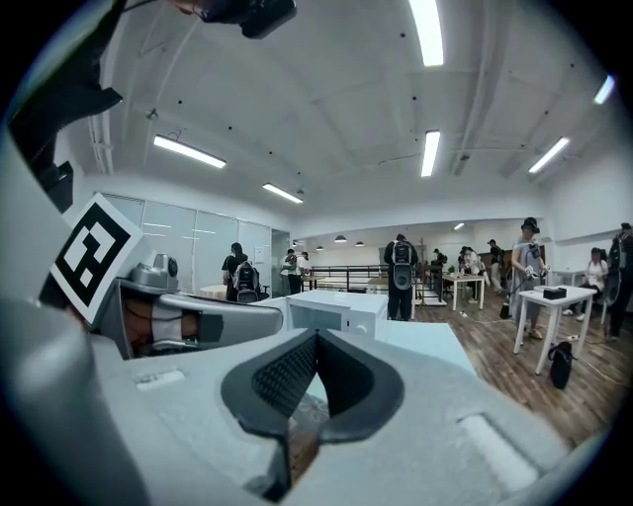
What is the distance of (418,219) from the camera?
335.5cm

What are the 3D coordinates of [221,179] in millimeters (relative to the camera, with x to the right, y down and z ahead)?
(-2388, -1825, 3033)

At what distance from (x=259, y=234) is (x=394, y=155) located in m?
4.003

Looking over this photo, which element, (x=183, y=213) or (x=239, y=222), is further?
(x=239, y=222)

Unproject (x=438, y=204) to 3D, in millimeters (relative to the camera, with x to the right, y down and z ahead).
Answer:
(3029, -1271, 3085)

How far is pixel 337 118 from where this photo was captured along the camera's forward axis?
2.063 m

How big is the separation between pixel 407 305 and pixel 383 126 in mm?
3347

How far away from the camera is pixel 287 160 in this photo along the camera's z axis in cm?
314.8

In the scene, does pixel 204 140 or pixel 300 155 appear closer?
pixel 204 140

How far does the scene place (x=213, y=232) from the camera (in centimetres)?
293.4

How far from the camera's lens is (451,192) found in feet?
9.499

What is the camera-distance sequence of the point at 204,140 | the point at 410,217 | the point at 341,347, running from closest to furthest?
the point at 341,347, the point at 204,140, the point at 410,217

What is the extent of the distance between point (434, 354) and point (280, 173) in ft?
14.166

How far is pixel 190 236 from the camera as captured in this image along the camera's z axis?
2.498 metres

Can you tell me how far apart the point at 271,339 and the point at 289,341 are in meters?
0.011

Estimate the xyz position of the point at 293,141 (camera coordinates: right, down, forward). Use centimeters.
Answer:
(-52.6, -229.5, 260.1)

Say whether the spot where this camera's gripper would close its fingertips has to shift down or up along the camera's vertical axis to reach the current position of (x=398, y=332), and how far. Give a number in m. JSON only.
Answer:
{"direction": "down", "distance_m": 0.411}

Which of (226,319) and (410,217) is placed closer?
(226,319)

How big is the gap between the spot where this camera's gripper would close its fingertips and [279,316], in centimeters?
3.2

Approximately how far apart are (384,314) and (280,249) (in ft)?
14.881

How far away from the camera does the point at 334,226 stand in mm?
4475

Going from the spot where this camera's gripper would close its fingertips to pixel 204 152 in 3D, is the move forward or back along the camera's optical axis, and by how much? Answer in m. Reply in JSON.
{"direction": "forward", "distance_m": 1.513}

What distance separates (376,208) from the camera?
152.99 inches

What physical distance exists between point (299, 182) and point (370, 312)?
4367 mm

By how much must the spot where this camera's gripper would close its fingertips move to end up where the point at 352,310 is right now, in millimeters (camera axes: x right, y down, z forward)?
(120, 140, 375)

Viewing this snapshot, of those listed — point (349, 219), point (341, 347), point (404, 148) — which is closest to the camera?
point (341, 347)

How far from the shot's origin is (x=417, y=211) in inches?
132.25
